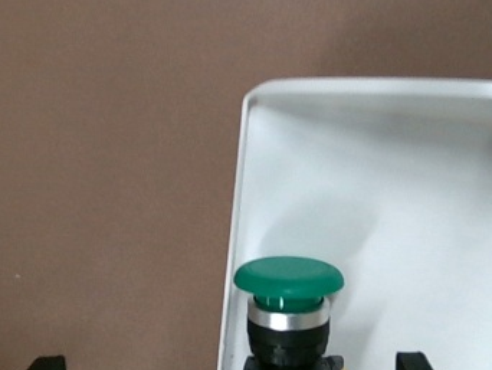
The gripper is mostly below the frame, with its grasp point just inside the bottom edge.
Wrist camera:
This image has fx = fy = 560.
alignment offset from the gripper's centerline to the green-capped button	Right by 1.7 cm, then up by 1.7 cm
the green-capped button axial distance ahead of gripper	2.2 cm
